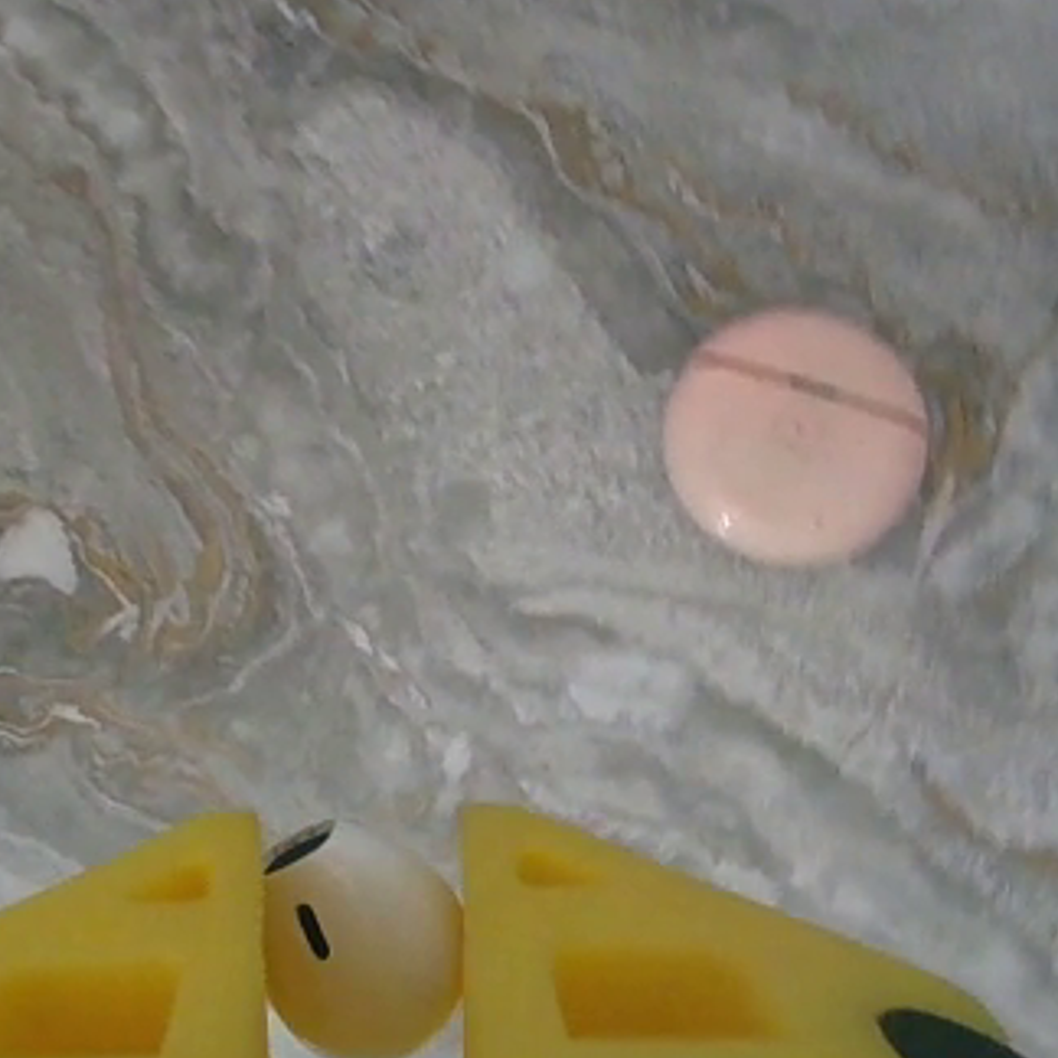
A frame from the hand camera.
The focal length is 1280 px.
depth to the pink disc: 24.2 cm
the pink disc width: 4.9 cm
